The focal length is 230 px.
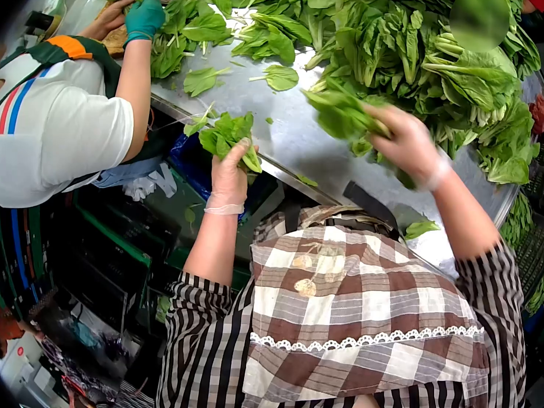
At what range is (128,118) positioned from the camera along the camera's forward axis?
0.280 metres

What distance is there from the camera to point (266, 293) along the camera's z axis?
0.207m

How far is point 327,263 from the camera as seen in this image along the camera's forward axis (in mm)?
236

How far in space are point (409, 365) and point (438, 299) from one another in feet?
0.248

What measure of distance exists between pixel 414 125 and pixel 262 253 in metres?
0.266

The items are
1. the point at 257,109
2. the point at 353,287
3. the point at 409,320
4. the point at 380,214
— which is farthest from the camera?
the point at 257,109

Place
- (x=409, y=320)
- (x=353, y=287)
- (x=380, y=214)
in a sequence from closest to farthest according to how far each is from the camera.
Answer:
(x=409, y=320) < (x=353, y=287) < (x=380, y=214)

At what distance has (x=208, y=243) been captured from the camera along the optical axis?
361 millimetres

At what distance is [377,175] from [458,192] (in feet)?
0.882

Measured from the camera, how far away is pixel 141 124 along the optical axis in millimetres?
315

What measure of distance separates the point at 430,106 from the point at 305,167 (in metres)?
0.297

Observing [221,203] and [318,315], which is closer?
[318,315]

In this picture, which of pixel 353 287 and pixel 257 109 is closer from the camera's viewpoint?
pixel 353 287

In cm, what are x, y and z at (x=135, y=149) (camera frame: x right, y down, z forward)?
(-23.7, -9.4, 32.8)

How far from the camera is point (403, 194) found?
1.659 ft

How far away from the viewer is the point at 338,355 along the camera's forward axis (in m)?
0.152

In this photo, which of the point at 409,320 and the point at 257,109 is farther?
the point at 257,109

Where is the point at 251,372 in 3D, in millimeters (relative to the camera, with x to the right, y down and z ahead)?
(-22, 138, 147)

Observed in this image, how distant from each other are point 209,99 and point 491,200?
0.860 meters

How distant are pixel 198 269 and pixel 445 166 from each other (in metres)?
0.412

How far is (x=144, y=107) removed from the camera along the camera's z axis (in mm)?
318

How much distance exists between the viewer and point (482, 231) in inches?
8.34

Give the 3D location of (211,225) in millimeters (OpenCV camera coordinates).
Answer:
(-102, 36, 368)
